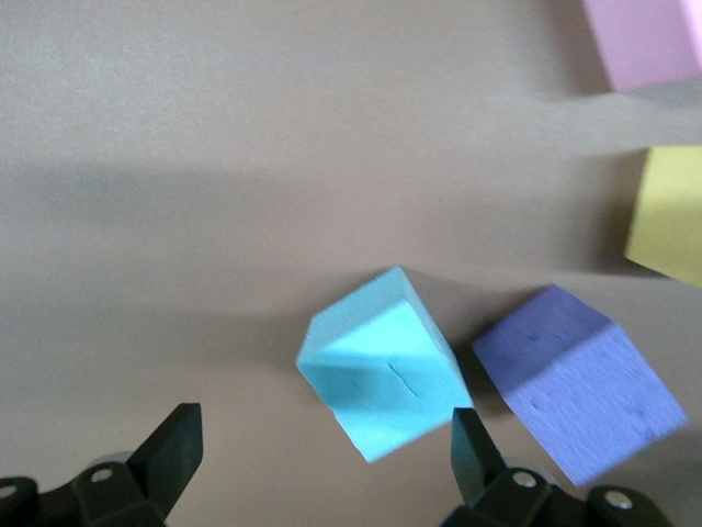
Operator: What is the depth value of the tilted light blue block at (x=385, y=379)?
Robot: Roughly 7.2 inches.
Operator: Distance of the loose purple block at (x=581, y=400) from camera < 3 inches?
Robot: No.
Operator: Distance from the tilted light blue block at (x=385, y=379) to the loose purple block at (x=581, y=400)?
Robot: Roughly 3.5 inches.
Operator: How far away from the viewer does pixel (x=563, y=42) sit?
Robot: Roughly 8.1 inches.
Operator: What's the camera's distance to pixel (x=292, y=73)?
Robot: Roughly 8.4 inches.
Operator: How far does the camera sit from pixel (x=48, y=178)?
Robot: Roughly 9.0 inches.
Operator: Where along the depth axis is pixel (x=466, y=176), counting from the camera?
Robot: Roughly 8.8 inches.
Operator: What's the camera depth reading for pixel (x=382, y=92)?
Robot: Roughly 8.4 inches.
